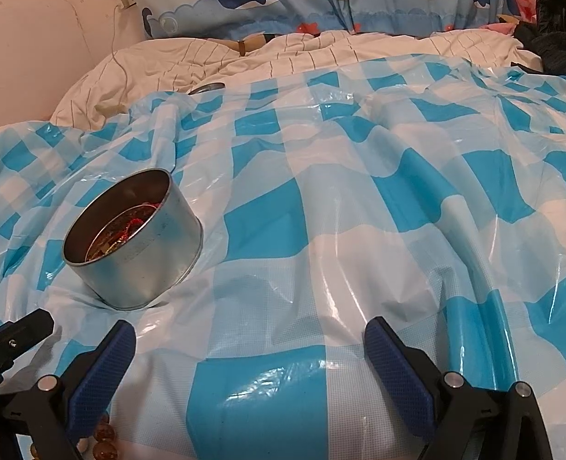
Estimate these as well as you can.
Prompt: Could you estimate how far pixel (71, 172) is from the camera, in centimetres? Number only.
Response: 43.7

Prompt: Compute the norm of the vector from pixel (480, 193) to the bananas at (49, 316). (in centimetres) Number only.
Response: No bananas in this image

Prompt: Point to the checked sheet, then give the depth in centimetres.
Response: (341, 235), 14.6 cm

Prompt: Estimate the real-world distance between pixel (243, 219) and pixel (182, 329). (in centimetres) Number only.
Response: 8.3

